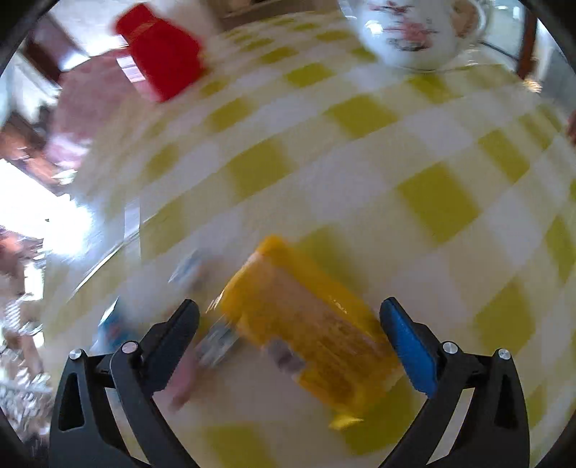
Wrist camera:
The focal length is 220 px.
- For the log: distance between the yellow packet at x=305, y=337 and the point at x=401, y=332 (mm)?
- 44 millimetres.
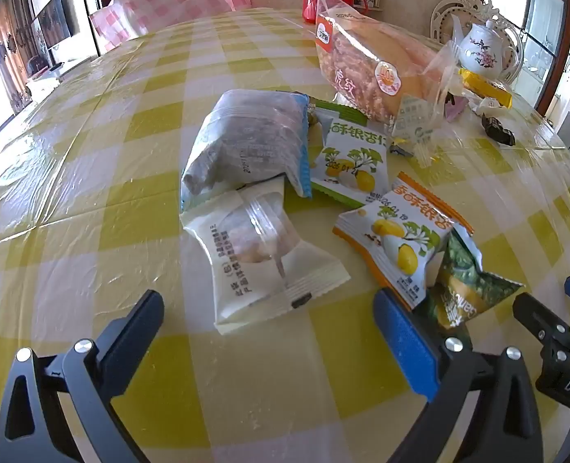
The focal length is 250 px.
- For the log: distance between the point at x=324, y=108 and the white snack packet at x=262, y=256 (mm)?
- 117 millimetres.
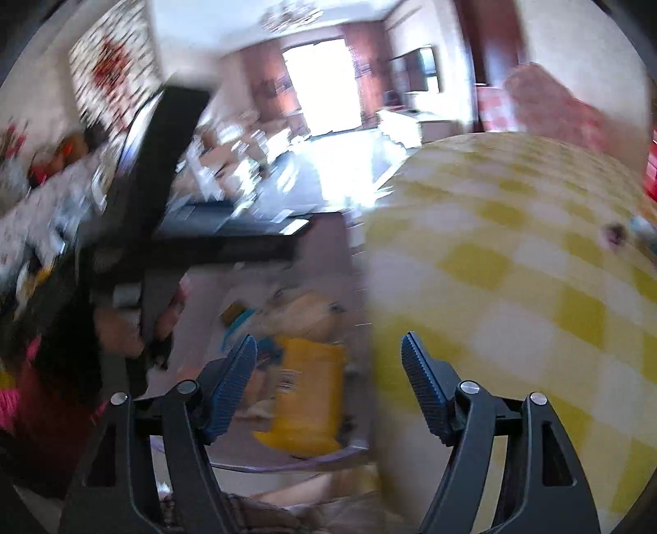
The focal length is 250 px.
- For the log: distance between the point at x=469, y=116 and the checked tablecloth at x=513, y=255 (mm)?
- 2864 millimetres.
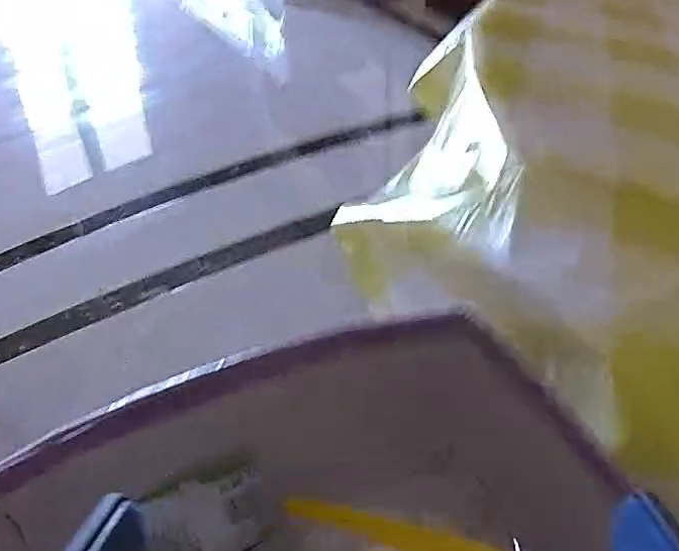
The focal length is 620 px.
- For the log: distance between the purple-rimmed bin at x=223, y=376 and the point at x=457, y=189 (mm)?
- 167 millimetres.
